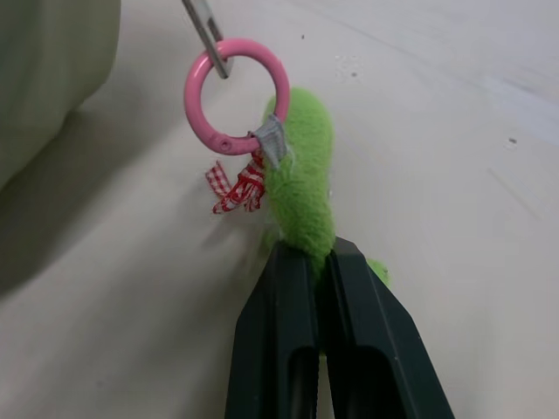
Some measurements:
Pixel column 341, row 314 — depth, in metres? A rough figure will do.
Roughly 0.06 metres from the viewpoint.
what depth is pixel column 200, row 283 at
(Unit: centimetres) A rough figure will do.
Roughly 11 centimetres from the viewpoint.
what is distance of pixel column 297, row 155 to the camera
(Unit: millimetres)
It's roughly 84 millimetres from the lens.
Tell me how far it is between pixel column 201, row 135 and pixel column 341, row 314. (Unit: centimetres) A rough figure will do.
My estimate is 5 centimetres.
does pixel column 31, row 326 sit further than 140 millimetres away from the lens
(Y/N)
N
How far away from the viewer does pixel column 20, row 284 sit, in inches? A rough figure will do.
Around 4 inches.
